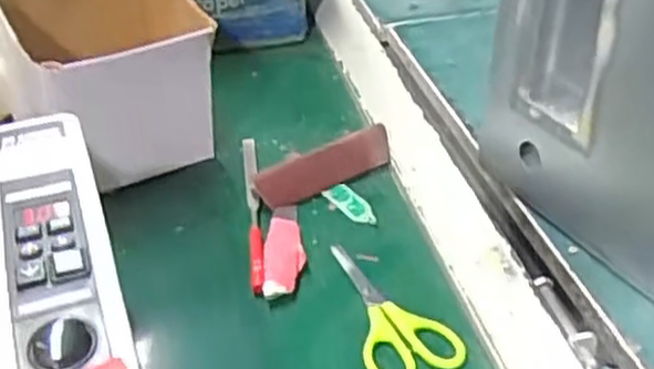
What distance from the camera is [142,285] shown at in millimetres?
590

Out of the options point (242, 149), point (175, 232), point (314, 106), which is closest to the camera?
point (175, 232)

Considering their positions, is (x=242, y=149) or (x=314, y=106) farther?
(x=314, y=106)

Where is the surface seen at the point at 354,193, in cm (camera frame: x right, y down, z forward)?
(2.1, 0.7, 65.2)

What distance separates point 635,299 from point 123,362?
36.1cm

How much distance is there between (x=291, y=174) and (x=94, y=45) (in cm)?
20.8

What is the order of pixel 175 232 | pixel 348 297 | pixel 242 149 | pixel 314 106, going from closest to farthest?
pixel 348 297 → pixel 175 232 → pixel 242 149 → pixel 314 106

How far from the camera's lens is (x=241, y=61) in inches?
32.60

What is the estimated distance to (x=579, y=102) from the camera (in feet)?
1.969

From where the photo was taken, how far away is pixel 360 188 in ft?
2.156

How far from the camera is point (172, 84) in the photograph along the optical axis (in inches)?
30.85

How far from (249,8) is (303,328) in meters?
0.387

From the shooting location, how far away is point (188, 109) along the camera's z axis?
808 millimetres

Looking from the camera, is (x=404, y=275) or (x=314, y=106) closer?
(x=404, y=275)

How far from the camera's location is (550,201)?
2.079ft

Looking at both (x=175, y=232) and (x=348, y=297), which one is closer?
(x=348, y=297)

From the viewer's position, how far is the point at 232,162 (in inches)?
26.46

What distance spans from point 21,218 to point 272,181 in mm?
254

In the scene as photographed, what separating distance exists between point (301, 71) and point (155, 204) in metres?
0.250

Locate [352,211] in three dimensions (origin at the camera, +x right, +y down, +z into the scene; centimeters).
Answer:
(1.9, 1.9, 64.0)

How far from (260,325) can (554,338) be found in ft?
0.596

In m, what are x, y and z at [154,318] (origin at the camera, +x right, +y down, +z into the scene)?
(-0.112, 0.087, 0.568)

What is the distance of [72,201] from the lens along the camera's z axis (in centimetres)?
41.5
